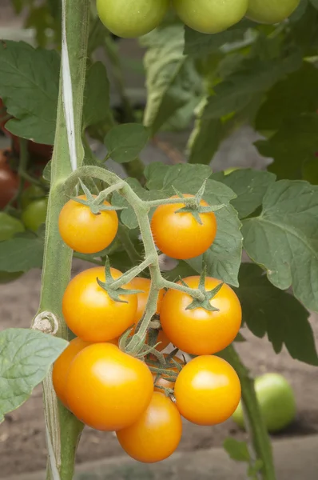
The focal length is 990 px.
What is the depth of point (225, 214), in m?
0.63
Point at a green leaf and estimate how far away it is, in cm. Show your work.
Location: (224, 216)
Edges: (175, 165), (237, 283)
Apparent size = sqrt((237 - 175)**2 + (283 - 165)**2) = 133 px
Physical size ~ 8.5 cm
Distance = focal length * physical size / apparent size = 990 * 8.5 / 133 = 63.3 cm
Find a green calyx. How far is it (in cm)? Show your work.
Location: (94, 202)
Edges: (70, 197), (121, 209)
Apparent size = sqrt((121 - 70)**2 + (209 - 197)**2) = 52 px
Physical size ~ 2.8 cm
Distance = focal length * physical size / apparent size = 990 * 2.8 / 52 = 53.3 cm
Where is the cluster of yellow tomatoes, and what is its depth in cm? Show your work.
Location: (127, 375)
Edges: (105, 202), (160, 459)
Apparent size = sqrt((160 - 105)**2 + (459 - 202)**2) = 263 px
Physical size ~ 14.8 cm
Distance = focal length * physical size / apparent size = 990 * 14.8 / 263 = 55.7 cm
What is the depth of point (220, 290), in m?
0.57
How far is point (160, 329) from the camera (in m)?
0.59
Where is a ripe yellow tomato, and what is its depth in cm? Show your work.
Location: (108, 387)
Edges: (73, 361), (142, 413)
Apparent size = sqrt((142 - 73)**2 + (413 - 361)**2) = 86 px
Physical size ~ 4.8 cm
Distance = focal length * physical size / apparent size = 990 * 4.8 / 86 = 55.3 cm
